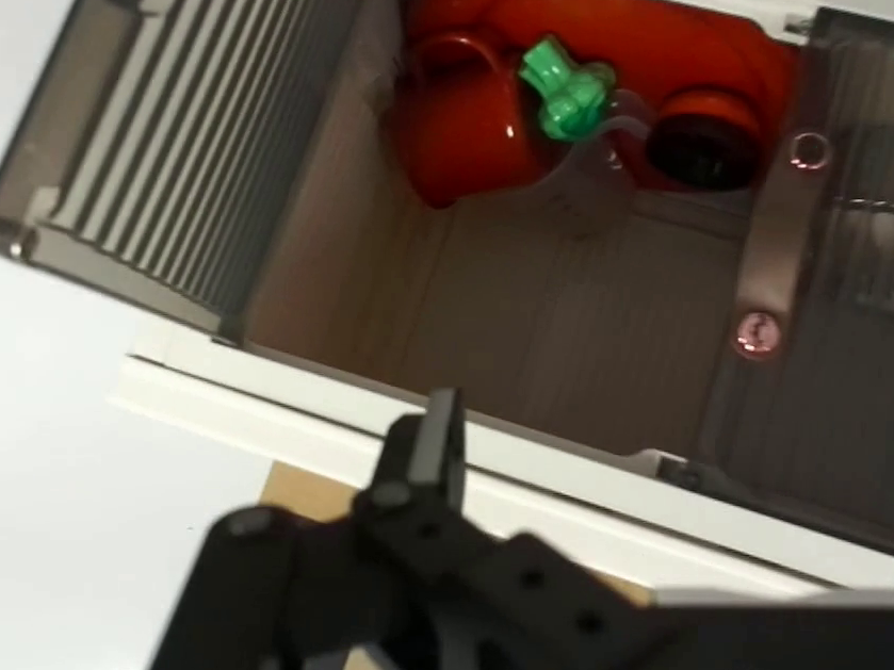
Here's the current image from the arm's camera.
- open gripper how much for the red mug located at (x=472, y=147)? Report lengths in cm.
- 9.4 centimetres
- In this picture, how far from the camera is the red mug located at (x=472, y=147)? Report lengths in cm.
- 47.3 centimetres
